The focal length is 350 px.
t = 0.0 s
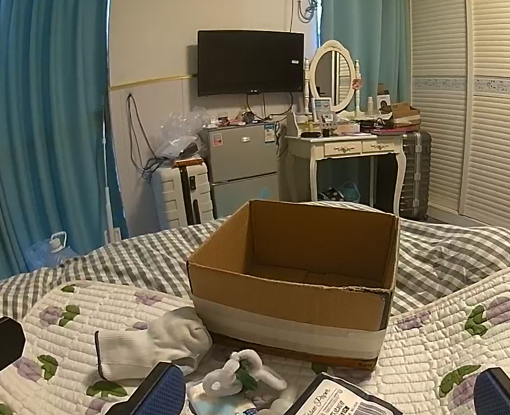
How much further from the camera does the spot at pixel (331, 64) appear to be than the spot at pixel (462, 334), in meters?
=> 1.99 m
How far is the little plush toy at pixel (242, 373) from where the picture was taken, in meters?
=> 0.29 m
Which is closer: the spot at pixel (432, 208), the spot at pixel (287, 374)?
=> The spot at pixel (287, 374)
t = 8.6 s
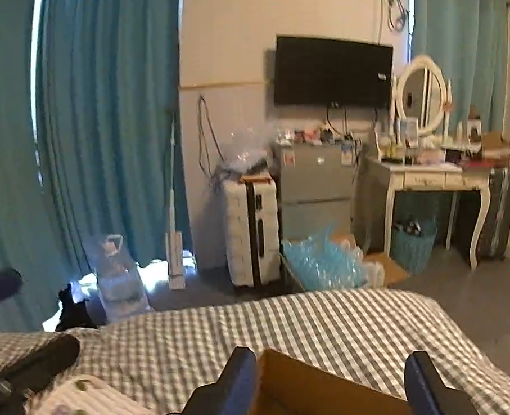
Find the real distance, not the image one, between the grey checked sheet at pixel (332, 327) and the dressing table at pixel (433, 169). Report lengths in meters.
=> 1.55 m
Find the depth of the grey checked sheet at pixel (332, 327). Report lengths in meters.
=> 0.57 m
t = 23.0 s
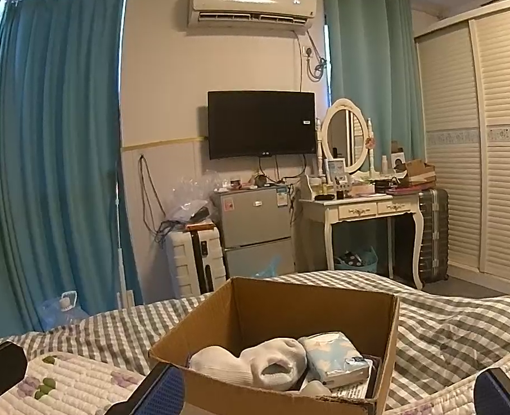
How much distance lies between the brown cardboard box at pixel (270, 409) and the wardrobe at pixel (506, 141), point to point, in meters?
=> 2.32 m
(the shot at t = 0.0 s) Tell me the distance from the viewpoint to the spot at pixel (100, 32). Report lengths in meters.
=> 1.87 m
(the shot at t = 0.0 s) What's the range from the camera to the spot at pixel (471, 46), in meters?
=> 1.93 m
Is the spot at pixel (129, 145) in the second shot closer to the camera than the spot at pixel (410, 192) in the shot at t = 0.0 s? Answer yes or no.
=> Yes
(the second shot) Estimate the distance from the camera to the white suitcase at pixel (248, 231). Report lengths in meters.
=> 1.80 m
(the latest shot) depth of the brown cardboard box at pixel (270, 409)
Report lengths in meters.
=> 0.24 m
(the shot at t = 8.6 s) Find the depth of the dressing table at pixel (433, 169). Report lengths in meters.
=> 1.78 m
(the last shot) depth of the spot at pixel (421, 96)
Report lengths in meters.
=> 2.56 m
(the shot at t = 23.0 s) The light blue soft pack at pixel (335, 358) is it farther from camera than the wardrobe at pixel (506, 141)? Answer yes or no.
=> No
